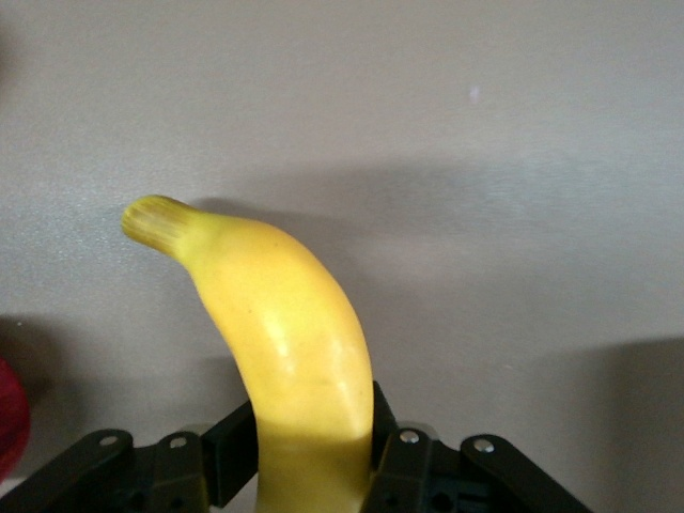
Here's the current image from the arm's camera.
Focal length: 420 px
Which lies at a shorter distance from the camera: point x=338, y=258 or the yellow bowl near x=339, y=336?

Yellow bowl not found.

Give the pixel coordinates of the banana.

x=279, y=332

